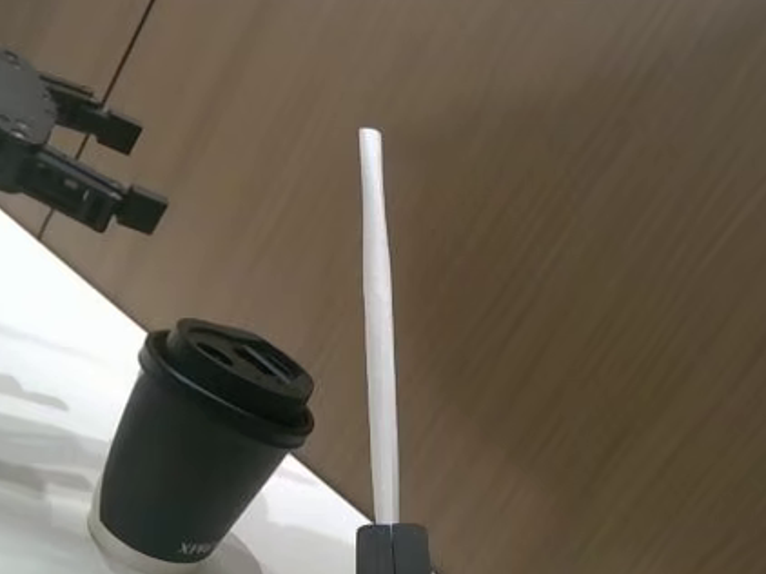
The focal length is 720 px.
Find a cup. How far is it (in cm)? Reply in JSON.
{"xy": [196, 456], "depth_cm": 30.5}
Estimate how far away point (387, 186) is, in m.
0.54
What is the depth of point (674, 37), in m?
0.45
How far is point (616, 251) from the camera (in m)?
0.46
